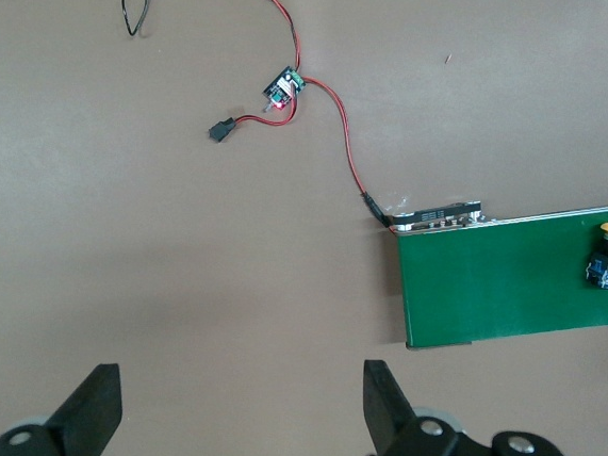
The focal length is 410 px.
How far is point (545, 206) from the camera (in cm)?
57.6
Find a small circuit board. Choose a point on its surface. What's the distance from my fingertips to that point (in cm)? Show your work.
Where the fingertips would meet: pixel (244, 371), depth ≈ 16.4 cm
Small circuit board: pixel (286, 85), depth ≈ 55.5 cm
Forward = object depth - fingertip depth = 55.5 - 16.4 = 39.1 cm
Right of the fingertips ≈ 3.2 cm
Down from the fingertips ≈ -23.7 cm
Distance = sqrt(forward^2 + right^2 + down^2) = sqrt(39.1^2 + 3.2^2 + (-23.7)^2) = 45.8 cm
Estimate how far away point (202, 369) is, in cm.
61.6
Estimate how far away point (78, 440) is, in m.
0.117
